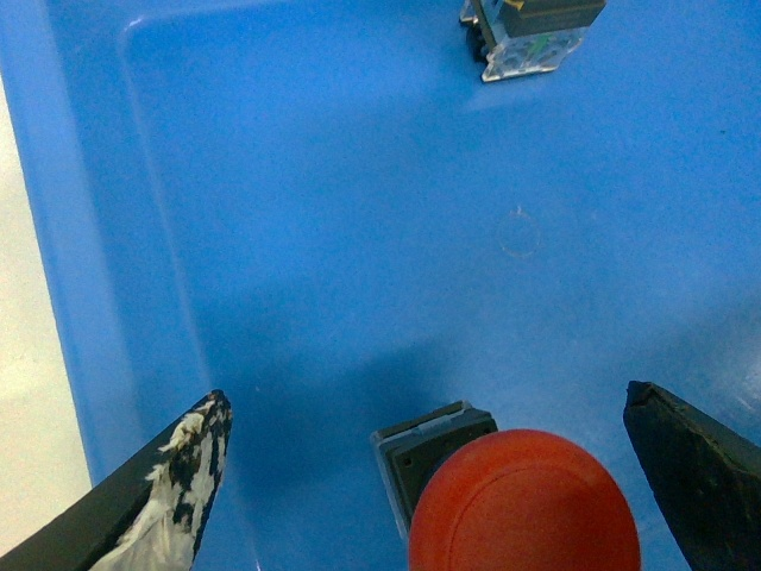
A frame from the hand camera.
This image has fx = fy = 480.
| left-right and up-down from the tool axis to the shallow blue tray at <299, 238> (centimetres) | 3.8 to the left and 0.9 up |
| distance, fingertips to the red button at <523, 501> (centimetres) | 3.0 |
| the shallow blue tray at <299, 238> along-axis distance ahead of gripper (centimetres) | 6.6 |
